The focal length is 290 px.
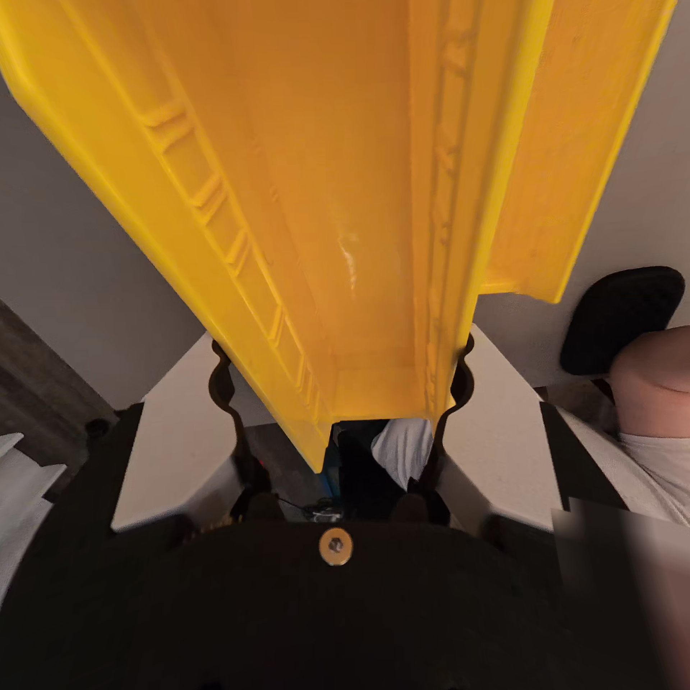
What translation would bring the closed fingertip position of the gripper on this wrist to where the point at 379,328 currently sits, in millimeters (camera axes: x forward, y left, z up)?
(101, -31, 0)

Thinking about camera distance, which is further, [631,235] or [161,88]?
[631,235]

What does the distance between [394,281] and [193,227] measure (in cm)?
14.9

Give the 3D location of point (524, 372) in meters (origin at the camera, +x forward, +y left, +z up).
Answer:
(0.508, -0.315, -0.048)

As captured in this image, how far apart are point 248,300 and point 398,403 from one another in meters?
0.166

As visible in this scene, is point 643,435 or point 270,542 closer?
point 270,542

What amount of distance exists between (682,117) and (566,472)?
18.23 inches

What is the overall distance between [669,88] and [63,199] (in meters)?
0.672

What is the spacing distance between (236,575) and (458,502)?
48mm

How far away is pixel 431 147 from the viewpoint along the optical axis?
0.119 m

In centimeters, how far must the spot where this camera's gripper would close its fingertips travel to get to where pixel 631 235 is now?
44.3

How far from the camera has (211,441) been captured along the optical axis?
7.3 centimetres

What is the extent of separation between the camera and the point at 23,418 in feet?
5.735

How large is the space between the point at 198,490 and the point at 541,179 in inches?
14.07

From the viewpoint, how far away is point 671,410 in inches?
15.70

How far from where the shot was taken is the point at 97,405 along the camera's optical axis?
5.483 ft

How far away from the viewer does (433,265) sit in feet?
0.465

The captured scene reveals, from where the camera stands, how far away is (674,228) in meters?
0.363

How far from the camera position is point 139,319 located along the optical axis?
1.486 feet

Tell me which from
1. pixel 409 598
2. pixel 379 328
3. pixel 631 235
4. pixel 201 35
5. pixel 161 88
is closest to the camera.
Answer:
pixel 409 598

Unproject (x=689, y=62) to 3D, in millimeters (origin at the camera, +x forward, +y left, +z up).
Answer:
(275, -327, 268)

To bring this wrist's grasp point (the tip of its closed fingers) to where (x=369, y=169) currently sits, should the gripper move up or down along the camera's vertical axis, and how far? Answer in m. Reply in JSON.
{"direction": "up", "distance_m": 0.090}

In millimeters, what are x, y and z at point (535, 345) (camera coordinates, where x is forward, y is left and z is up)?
(473, -311, -1)

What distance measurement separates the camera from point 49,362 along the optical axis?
58.69 inches

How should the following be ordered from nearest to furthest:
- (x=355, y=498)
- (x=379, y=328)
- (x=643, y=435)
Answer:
(x=379, y=328), (x=643, y=435), (x=355, y=498)

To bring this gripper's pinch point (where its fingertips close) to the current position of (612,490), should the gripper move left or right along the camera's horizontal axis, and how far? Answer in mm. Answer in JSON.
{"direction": "right", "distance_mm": 58}

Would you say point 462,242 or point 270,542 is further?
point 462,242
